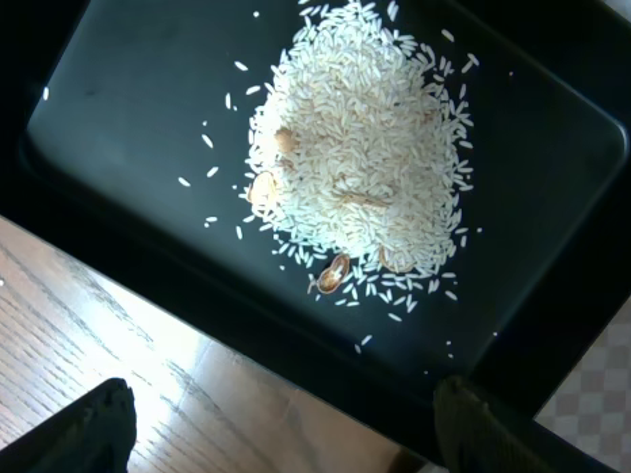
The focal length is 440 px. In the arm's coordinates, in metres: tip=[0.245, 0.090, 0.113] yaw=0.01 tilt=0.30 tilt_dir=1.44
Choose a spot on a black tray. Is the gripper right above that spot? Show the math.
Black tray: at (117, 122)
Spot straight below the gripper: (270, 274)
Gap right in the image ≈ -0.070 m
Gap up in the image ≈ 0.071 m
Image right, in the arm's axes = (cos(yaw), sin(yaw)) = (cos(0.01), sin(0.01)) = (1.000, 0.010)
Image up, in the arm's axes = (-sin(yaw), cos(yaw)) = (-0.010, 1.000)
Move = gap right × image right + gap up × image up = -0.070 × (1.000, 0.010) + 0.071 × (-0.010, 1.000) = (-0.071, 0.070) m
Target = tip + move = (0.245, 0.090) + (-0.071, 0.070) = (0.174, 0.160) m
Distance to move = √((-0.071)² + 0.070²) = 0.100 m
Lined up (within 0.02 m)? 0.100 ≥ 0.02, so no
